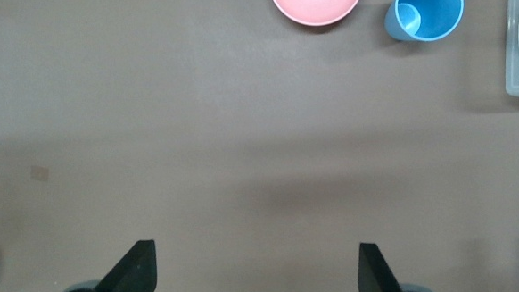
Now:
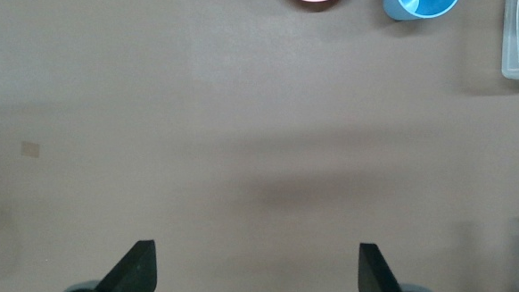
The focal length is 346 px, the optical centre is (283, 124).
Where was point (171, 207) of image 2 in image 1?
[178, 229]
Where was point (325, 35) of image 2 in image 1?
[327, 56]
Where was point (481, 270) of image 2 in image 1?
[491, 289]
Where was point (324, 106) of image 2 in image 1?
[328, 127]
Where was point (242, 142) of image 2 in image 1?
[247, 163]
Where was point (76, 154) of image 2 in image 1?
[84, 178]
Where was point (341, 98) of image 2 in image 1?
[345, 118]
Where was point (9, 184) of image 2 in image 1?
[19, 207]
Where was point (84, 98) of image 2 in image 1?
[92, 122]
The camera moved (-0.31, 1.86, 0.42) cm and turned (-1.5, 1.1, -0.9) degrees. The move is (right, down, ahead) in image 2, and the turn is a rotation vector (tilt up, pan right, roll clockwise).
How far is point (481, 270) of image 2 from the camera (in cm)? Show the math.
Same point in image 1: (491, 289)
Lens distortion: small
Corrected for the turn = (491, 289) rotated by (1.5, -1.1, 0.9) degrees = (477, 279)
Parallax in y = 279 - 270 = 9 px, too small to triangulate
Estimated depth ≈ 57.6 cm
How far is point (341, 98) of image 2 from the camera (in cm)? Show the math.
Same point in image 1: (345, 118)
Lens distortion: small
Corrected for the turn = (345, 118) rotated by (1.5, -1.1, 0.9) degrees = (338, 110)
Parallax in y = 110 - 98 = 12 px
Pixels from centre = 110 - 124 = -14 px
Depth = (focal length × move down - pixels from centre × move ahead) / parallax = (346 × 1.86 - (-14) × 0.42) / 12 = (643.56 - (-5.88)) / 12 = 649.44 / 12 = 54.1 cm
